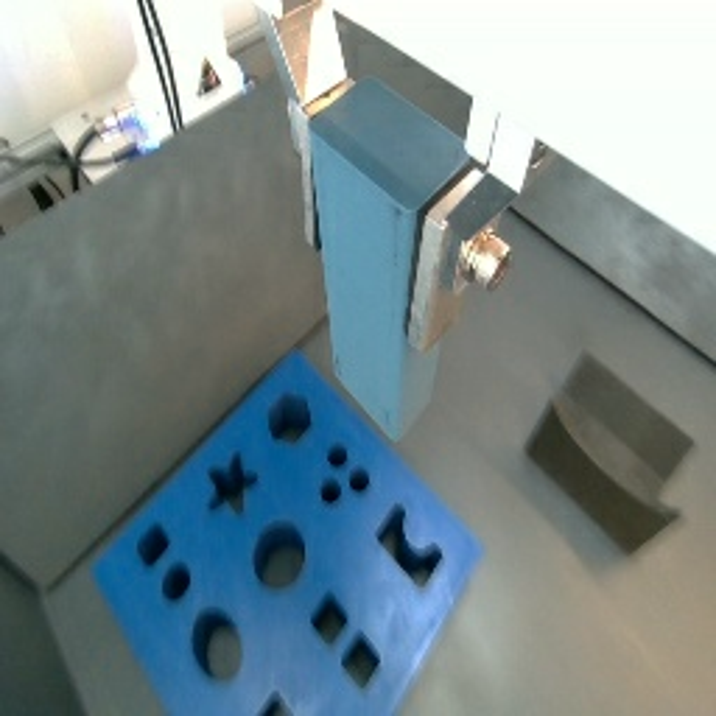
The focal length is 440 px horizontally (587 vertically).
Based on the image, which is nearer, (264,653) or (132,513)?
(264,653)

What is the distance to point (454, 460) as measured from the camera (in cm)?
45.0

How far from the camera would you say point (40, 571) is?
379 mm

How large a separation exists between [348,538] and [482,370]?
22.9cm

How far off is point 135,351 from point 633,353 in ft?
1.792

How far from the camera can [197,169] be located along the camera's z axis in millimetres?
429

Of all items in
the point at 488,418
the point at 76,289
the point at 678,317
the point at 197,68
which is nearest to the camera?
the point at 76,289

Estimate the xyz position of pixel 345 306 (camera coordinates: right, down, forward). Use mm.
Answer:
(-2, -15, 163)

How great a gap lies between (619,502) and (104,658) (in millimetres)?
456

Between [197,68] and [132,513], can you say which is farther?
[197,68]

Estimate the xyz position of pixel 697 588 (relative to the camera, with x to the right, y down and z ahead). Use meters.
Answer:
(0.317, 0.155, 0.395)

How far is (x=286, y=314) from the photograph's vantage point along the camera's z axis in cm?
49.9

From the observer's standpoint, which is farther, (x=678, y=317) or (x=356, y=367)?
(x=678, y=317)

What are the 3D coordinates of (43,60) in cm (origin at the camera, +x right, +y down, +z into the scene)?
(-47.1, -34.7, 66.7)

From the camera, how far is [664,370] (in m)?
0.501

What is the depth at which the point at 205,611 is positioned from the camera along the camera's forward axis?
1.106 ft

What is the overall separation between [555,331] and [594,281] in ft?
0.303

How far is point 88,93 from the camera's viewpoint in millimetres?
727

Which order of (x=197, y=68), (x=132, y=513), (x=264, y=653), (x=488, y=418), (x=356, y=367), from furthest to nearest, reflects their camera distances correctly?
(x=197, y=68) → (x=488, y=418) → (x=132, y=513) → (x=264, y=653) → (x=356, y=367)

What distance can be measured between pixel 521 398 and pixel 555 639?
0.185 m

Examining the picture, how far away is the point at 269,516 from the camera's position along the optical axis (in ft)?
1.211

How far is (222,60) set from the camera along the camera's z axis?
1.947 feet

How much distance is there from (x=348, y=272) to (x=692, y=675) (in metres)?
0.420
